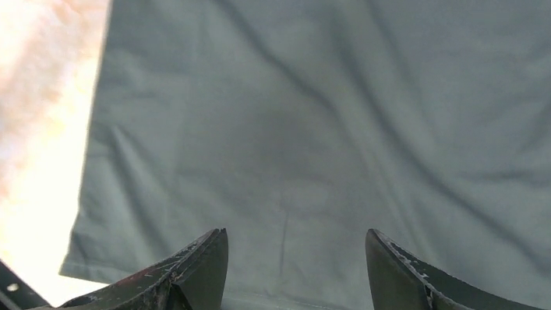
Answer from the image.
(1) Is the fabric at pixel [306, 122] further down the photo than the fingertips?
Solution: no
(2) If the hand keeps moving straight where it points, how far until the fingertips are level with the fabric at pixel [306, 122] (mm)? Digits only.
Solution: 147
